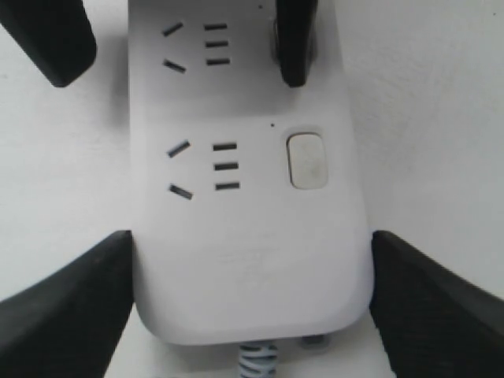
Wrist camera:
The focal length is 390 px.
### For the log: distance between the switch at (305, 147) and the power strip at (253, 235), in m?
0.030 meters.

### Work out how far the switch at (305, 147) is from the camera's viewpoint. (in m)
0.114 meters.

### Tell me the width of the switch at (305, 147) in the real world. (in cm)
1.1 centimeters.

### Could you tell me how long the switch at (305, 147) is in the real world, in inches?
0.6 inches.

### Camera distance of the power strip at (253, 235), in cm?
10.8 centimeters.

